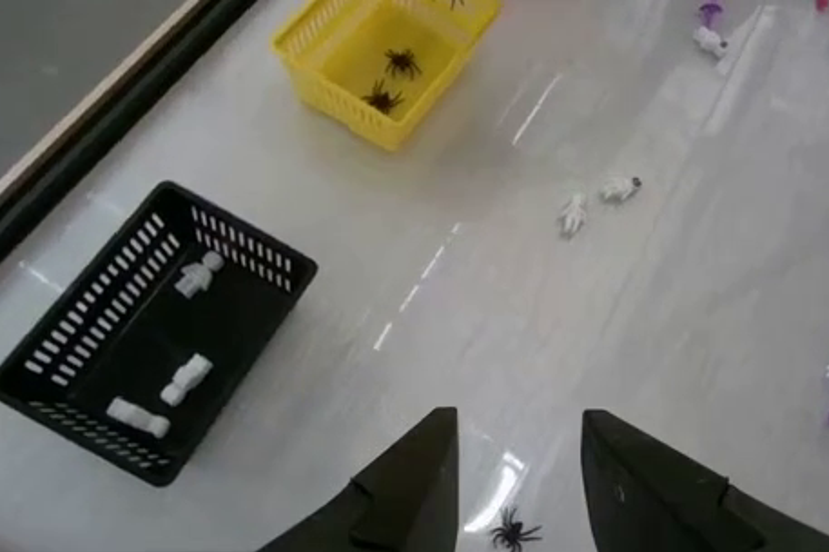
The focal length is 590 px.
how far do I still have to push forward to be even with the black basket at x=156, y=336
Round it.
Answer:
26 cm
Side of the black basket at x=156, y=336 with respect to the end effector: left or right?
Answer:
Left
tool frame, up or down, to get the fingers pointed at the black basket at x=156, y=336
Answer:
Down
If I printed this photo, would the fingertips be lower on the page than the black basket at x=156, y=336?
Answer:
Yes
